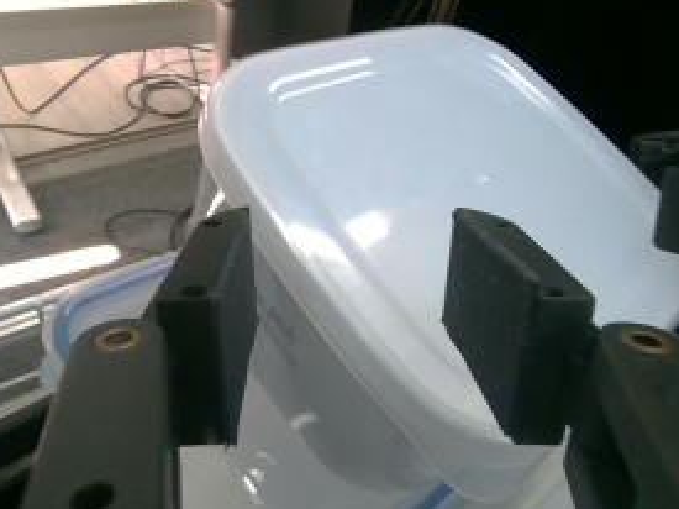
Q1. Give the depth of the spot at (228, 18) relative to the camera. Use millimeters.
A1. In camera coordinates, the spot at (228, 18) has a depth of 1684 millimeters.

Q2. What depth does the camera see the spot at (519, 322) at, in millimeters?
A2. Seen from the camera, the spot at (519, 322) lies at a depth of 79 millimeters.

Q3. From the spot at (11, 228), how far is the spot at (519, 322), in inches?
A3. distance from the spot at (11, 228) to the spot at (519, 322) is roughly 60.1 inches

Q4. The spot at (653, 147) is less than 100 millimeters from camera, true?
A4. Nope

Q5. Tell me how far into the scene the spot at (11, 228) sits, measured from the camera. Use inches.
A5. In camera coordinates, the spot at (11, 228) has a depth of 52.5 inches.

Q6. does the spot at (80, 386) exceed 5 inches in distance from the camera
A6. Nope

